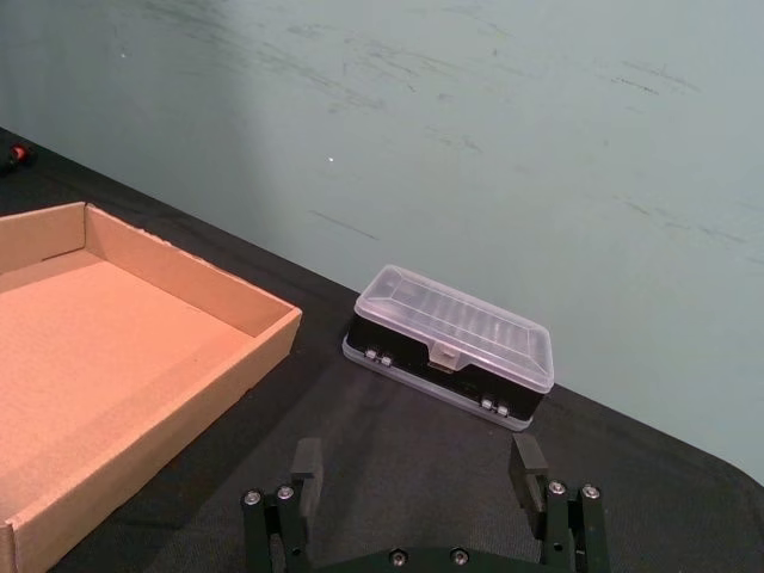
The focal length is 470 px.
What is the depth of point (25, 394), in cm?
24.9
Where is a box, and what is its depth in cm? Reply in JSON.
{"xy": [479, 357], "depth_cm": 34.3}
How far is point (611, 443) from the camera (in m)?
0.380
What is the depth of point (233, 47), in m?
0.683
